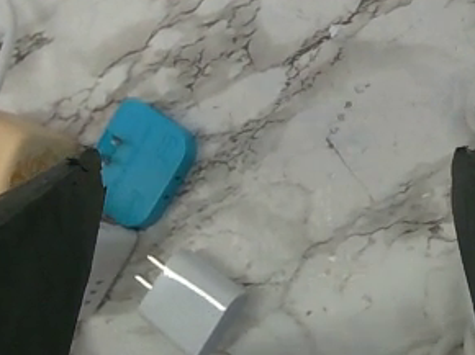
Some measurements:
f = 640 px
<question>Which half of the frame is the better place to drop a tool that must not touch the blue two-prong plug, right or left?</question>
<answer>right</answer>
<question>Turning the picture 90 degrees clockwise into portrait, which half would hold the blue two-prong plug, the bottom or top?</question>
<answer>top</answer>
